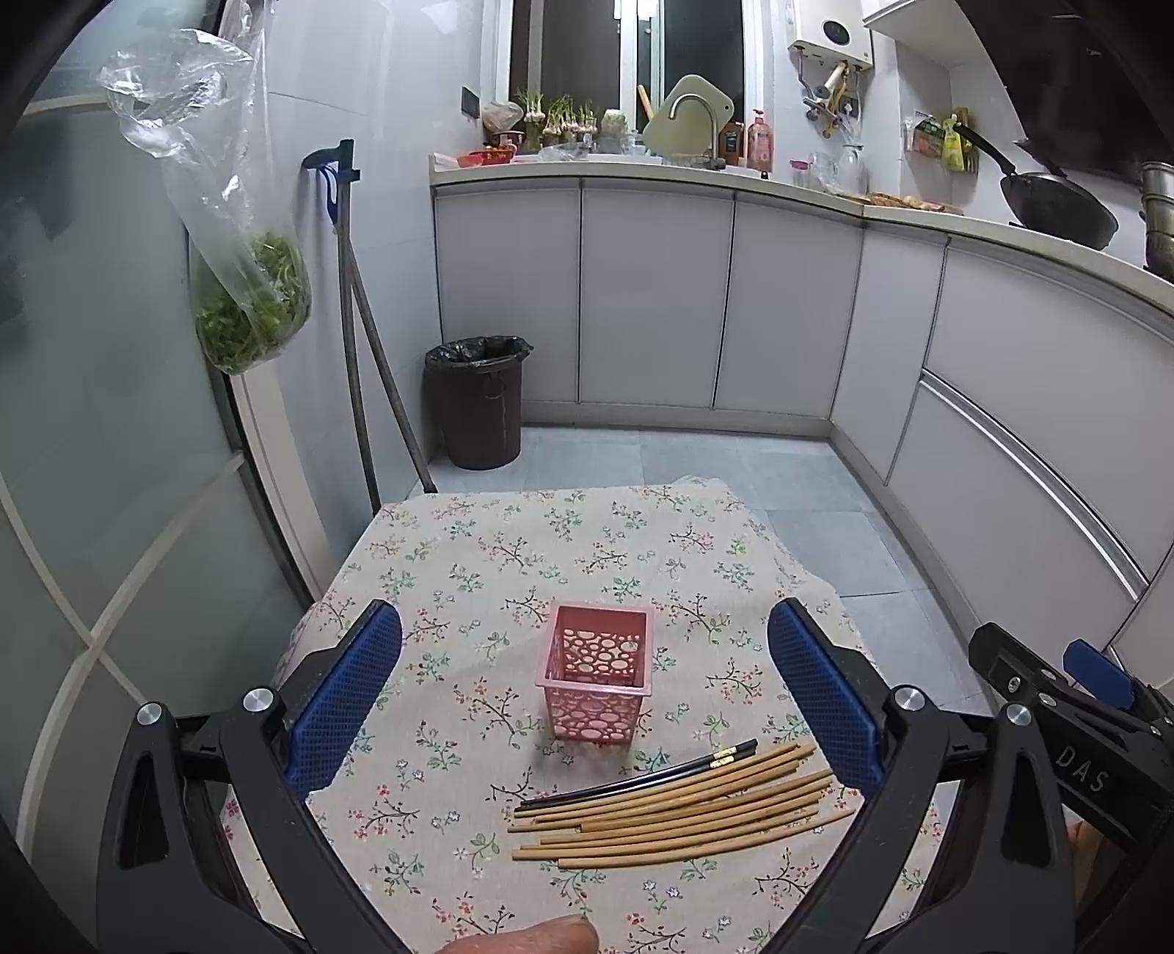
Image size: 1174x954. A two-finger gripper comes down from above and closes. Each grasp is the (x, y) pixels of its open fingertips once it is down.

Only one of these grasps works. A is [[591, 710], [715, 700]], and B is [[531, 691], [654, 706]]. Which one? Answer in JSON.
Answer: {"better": "B", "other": "finger_hits_object"}

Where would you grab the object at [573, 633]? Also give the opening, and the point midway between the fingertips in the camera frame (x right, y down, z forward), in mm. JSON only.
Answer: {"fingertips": [[531, 699], [656, 696]], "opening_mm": 90, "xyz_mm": [5, 157, 297]}

